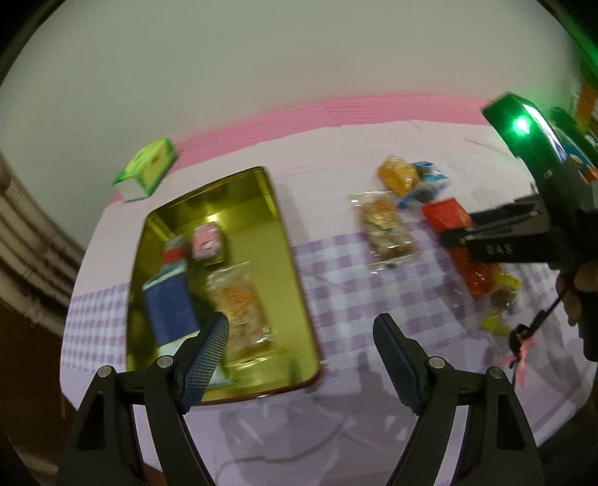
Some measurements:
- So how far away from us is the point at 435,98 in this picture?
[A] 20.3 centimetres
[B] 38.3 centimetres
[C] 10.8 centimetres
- B
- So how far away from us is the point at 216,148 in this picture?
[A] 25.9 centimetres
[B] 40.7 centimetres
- B
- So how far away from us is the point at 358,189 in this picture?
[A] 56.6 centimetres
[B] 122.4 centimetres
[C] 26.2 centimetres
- C
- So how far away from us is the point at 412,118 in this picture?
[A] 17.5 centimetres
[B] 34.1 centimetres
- B
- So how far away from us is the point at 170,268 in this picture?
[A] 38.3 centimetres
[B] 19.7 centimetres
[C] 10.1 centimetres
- B
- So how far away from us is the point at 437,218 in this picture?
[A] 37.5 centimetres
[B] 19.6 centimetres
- B
